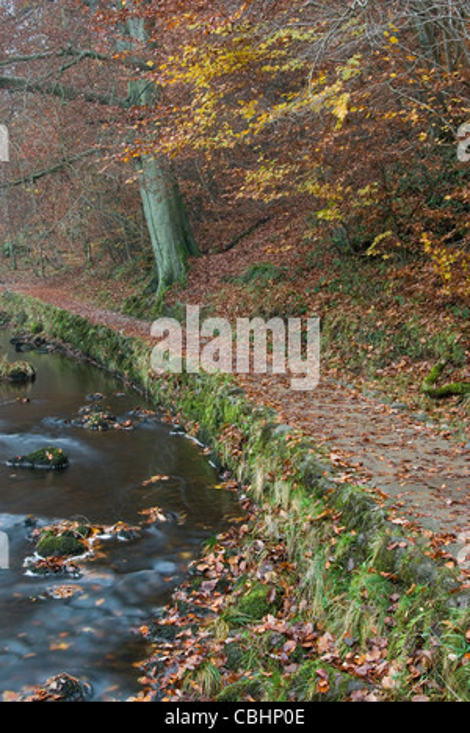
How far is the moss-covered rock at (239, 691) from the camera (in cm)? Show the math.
Edges: (217, 694), (261, 694)
Actual size ≈ 32.0 cm
Apparent size = 261 - 217 = 44 px
Focal length ≈ 620 px
Distance from the camera = focal length · actual size / apparent size = 620 · 32.0 / 44 = 450.9 cm
